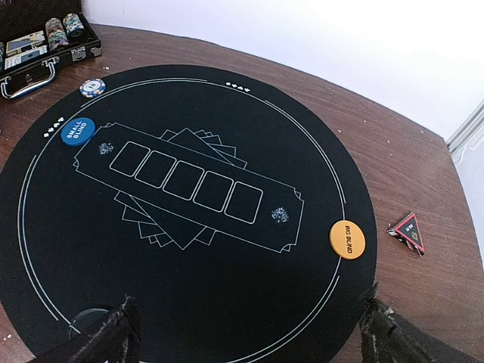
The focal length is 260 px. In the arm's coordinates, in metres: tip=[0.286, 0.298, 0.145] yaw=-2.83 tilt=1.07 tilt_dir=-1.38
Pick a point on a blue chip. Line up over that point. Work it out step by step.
Blue chip: pixel (78, 130)
Going straight down, the gripper lands at: (219, 332)
Error right in the picture ~ -0.197 m
Error up in the picture ~ 0.210 m
Picture right, in the arm's axes = (cos(yaw), sin(yaw)) = (cos(-2.83), sin(-2.83)) = (-0.952, -0.307)
Picture up, in the arm's axes = (-sin(yaw), cos(yaw)) = (0.307, -0.952)
Move = error right * picture right + error up * picture up = -0.197 * (-0.952, -0.307) + 0.210 * (0.307, -0.952) = (0.252, -0.139) m
New position = tip + move = (0.286, 0.298) + (0.252, -0.139) = (0.538, 0.159) m
Distance to move = sqrt(0.252**2 + (-0.139)**2) = 0.288 m
Already lined up (within 0.02 m)? 0.288 >= 0.02, so no
